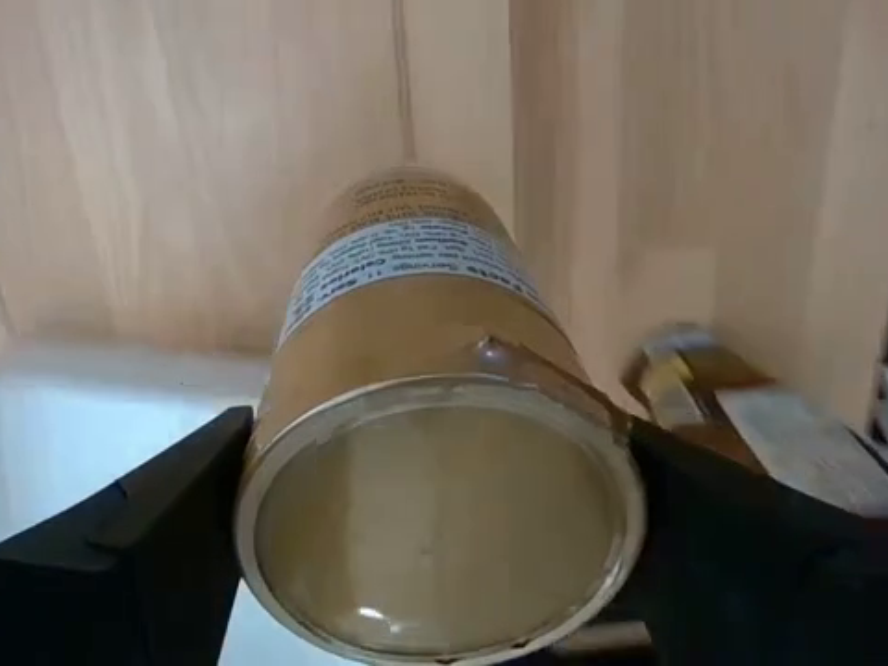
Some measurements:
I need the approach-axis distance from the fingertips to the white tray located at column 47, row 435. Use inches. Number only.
6.3
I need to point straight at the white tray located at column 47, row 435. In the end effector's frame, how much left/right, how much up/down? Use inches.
6.5 left / 3.4 down
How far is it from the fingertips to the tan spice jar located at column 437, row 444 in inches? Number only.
1.1
